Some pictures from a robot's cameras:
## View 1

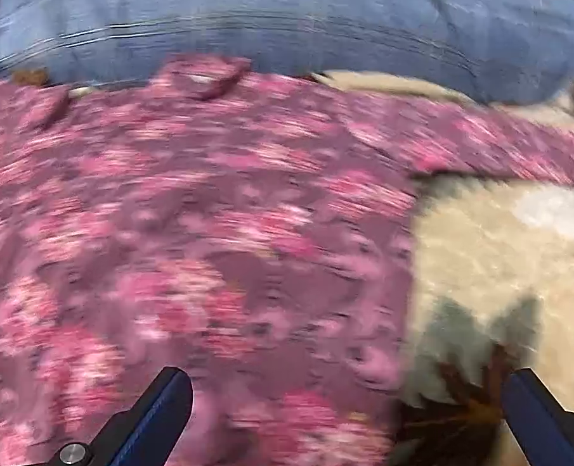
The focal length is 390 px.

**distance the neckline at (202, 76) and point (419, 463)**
39.7 cm

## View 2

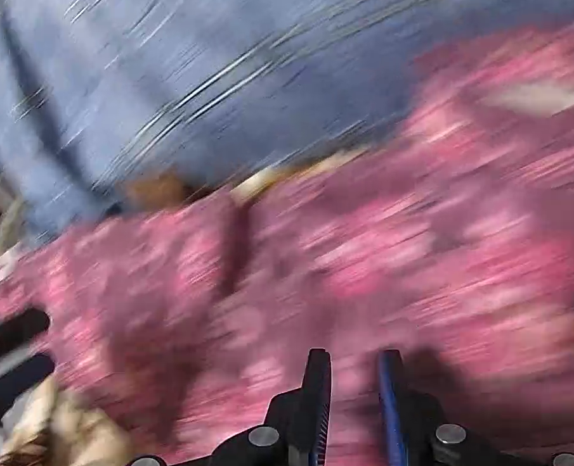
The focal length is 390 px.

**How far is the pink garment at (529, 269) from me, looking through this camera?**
11.2 cm

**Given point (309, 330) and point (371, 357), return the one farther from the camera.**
point (309, 330)

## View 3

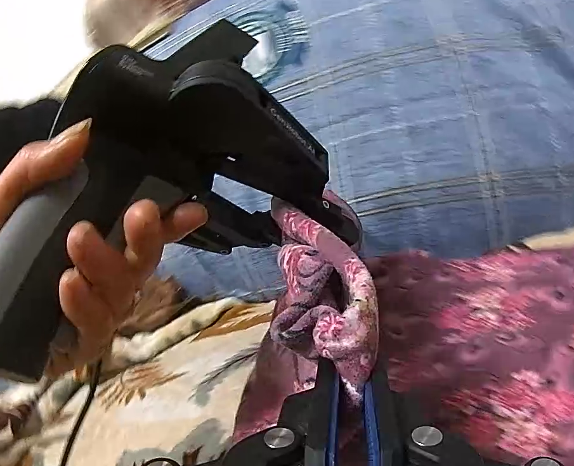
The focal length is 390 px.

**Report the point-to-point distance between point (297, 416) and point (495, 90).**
36.6 cm

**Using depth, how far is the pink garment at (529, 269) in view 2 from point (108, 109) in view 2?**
36.0 cm

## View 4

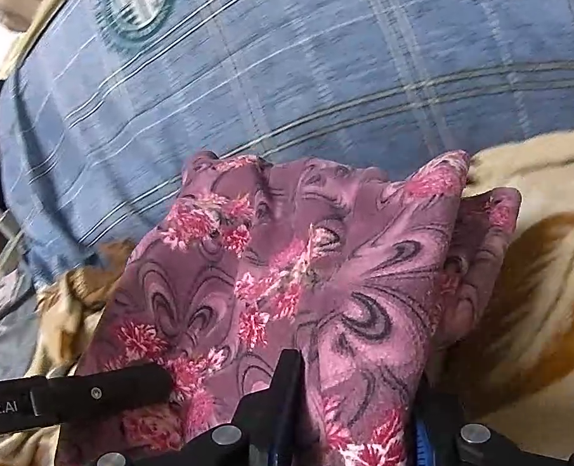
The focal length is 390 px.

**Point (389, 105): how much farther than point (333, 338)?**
19.2 cm

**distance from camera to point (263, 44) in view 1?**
44.3 cm

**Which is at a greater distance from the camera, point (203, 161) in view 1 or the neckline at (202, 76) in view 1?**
the neckline at (202, 76) in view 1

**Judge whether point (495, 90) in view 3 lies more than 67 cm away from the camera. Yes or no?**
no

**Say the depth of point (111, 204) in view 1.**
25.0 cm

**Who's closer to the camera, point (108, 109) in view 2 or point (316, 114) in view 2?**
point (316, 114) in view 2

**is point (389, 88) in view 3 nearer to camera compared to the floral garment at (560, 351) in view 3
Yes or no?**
no

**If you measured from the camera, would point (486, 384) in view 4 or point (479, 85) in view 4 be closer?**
point (486, 384) in view 4

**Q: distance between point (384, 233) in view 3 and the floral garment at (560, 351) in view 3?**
23.8 cm

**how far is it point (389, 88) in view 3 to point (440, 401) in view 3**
31.0 cm

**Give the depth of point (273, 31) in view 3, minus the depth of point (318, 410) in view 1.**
26.5 cm

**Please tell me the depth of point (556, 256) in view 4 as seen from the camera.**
18.2 cm

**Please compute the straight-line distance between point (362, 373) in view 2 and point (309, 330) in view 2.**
3.8 cm

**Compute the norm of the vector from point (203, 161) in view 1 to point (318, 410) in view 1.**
19.8 cm

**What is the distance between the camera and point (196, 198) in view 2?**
33.2 cm

